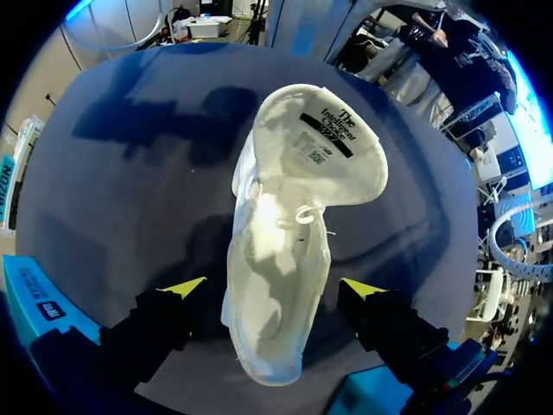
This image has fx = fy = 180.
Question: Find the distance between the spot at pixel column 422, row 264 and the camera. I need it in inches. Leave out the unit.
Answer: 10.4

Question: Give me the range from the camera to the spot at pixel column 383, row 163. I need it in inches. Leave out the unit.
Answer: 3.0

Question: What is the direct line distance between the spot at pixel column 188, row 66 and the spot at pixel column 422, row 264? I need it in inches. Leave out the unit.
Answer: 24.8

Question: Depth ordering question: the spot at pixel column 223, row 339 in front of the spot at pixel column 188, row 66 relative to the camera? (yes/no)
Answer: yes

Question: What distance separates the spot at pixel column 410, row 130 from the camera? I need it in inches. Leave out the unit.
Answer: 13.1

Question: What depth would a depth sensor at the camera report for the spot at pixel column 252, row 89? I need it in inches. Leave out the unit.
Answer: 10.5

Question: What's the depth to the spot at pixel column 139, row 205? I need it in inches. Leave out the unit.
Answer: 8.0

